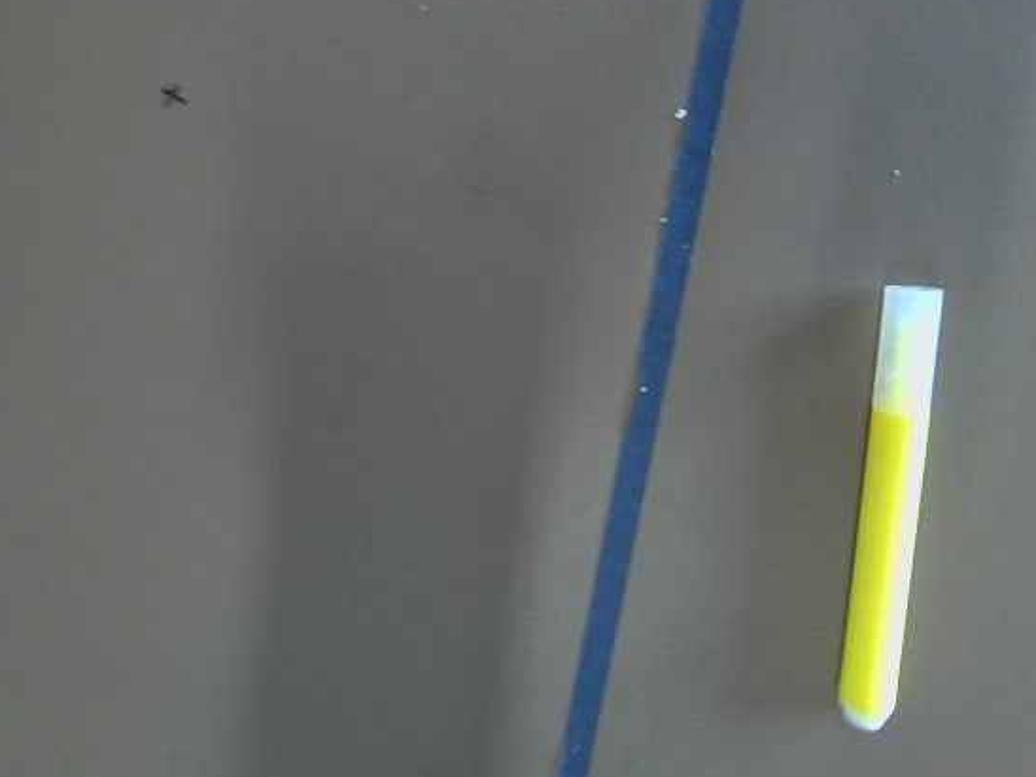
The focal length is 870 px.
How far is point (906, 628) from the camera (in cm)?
26.6
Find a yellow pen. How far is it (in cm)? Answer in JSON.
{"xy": [887, 509], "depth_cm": 25.6}
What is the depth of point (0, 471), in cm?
30.3
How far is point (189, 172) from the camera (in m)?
0.280
